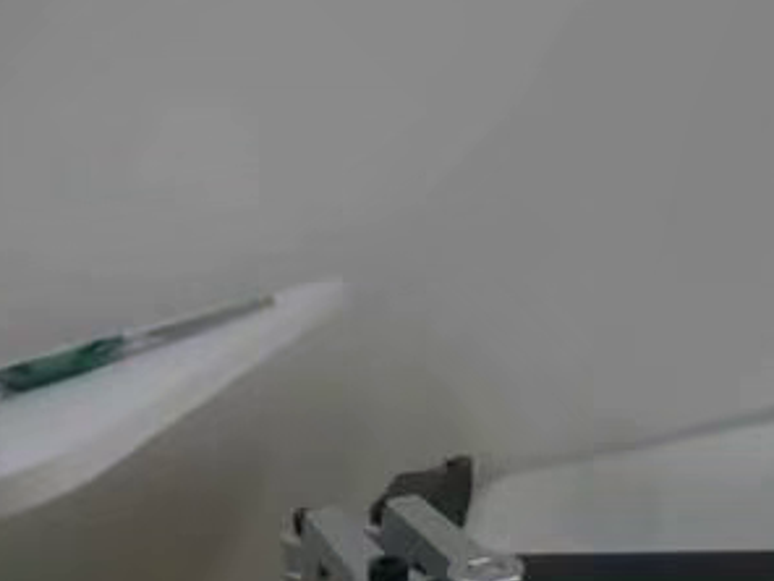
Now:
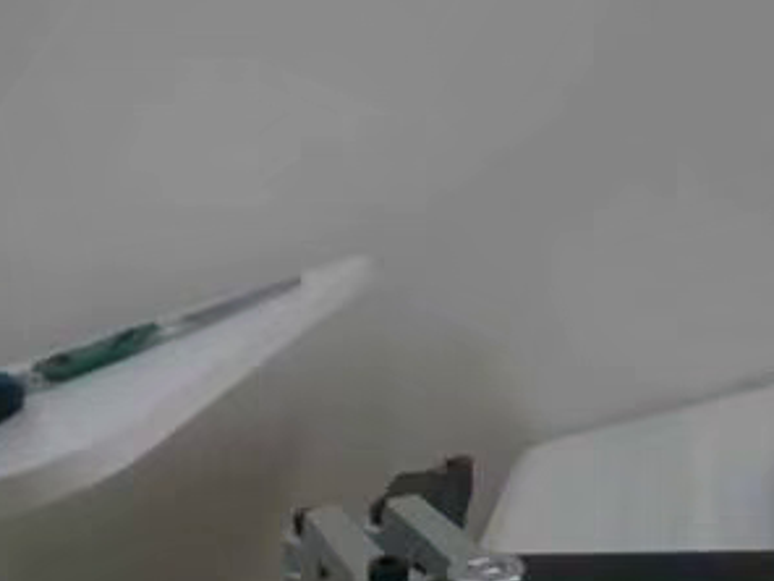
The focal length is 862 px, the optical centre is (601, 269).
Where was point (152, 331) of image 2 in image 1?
[119, 344]
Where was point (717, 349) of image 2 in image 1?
[691, 388]
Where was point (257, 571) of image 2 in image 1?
out of view
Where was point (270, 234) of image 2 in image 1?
[247, 251]
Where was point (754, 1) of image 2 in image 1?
[742, 46]
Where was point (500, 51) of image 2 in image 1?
[489, 81]
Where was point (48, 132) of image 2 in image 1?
[28, 137]
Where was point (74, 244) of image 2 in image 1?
[46, 251]
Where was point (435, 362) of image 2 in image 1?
[406, 388]
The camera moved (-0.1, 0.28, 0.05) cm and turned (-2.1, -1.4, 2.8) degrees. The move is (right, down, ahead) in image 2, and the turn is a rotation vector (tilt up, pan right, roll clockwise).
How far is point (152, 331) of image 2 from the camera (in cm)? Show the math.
In image 1: (119, 344)
Lens distortion: small
Without the rotation = (119, 344) rotated by (2.1, 1.4, -2.8) degrees = (151, 334)
Shift in y = 334 − 331 = 3 px, too small to triangulate
Depth by eye ≈ 57.4 cm
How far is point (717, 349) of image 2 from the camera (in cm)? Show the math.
In image 1: (691, 388)
Lens distortion: small
Without the rotation = (691, 388) rotated by (2.1, 1.4, -2.8) degrees = (717, 351)
Shift in y = 351 − 349 = 2 px, too small to triangulate
Depth by eye ≈ 71.3 cm
